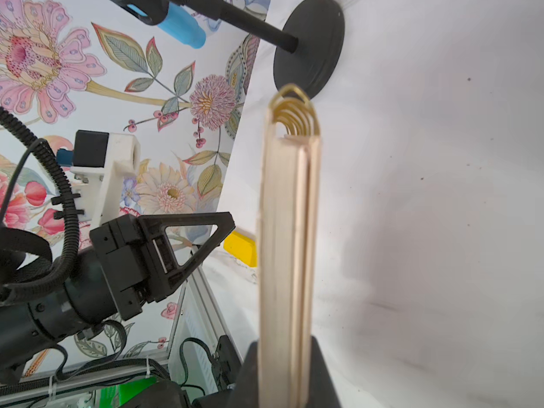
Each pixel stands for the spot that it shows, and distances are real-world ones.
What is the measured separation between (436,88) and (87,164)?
0.27 metres

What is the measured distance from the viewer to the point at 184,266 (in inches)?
9.30

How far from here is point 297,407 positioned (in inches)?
2.76

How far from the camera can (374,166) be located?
0.25 metres

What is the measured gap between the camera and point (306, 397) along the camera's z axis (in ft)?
0.23

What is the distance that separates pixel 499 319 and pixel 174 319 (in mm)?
670

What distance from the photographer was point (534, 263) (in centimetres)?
16.0

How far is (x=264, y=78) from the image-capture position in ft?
1.41

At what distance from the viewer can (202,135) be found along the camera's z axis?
53.7 centimetres

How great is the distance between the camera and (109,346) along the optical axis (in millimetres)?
652

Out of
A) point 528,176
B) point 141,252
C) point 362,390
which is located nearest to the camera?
point 528,176

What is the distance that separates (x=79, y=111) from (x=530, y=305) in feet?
1.80

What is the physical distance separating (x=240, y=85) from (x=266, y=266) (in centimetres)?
51.4

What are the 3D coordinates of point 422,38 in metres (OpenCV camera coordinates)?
(0.120, -0.123, 0.225)

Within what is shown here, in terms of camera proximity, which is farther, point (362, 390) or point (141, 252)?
point (362, 390)

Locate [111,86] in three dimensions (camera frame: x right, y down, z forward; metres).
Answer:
(-0.246, -0.169, 0.446)

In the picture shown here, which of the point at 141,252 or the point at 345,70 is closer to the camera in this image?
the point at 141,252

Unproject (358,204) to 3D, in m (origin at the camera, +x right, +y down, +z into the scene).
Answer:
(0.079, 0.000, 0.262)

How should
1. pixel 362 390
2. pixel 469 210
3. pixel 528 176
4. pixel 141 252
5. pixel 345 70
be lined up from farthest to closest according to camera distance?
pixel 345 70
pixel 362 390
pixel 141 252
pixel 469 210
pixel 528 176

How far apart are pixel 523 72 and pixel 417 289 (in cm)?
14.7

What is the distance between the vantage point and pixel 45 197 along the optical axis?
458 mm

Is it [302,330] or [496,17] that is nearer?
[302,330]

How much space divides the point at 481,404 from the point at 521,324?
5.4 cm
